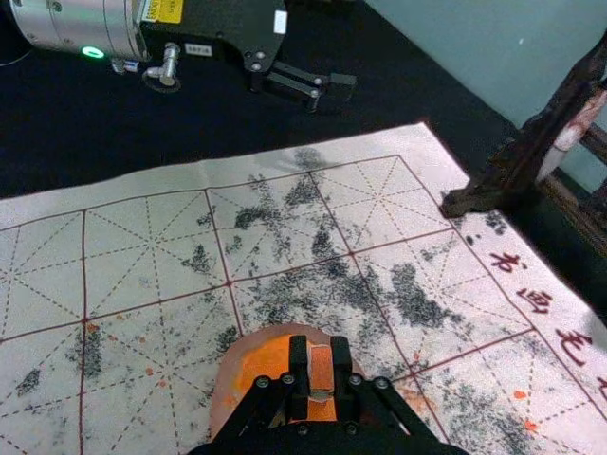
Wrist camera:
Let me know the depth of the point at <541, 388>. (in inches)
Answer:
9.3 inches.
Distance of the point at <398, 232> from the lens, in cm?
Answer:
Somewhere near 31.5 centimetres.
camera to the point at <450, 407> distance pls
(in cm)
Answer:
Its depth is about 22.8 centimetres.
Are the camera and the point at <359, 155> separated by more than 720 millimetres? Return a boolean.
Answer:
False
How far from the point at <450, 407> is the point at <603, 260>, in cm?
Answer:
Roughly 19.3 centimetres.
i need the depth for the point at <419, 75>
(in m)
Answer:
Somewhere near 0.486 metres.
